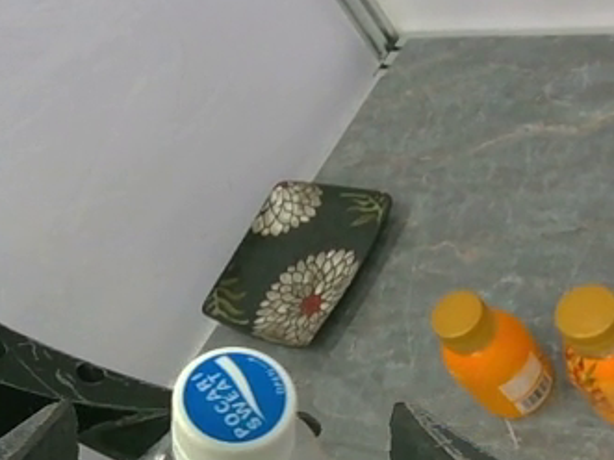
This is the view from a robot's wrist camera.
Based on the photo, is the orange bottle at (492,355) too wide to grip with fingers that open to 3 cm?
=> yes
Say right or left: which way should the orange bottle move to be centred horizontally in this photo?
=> left
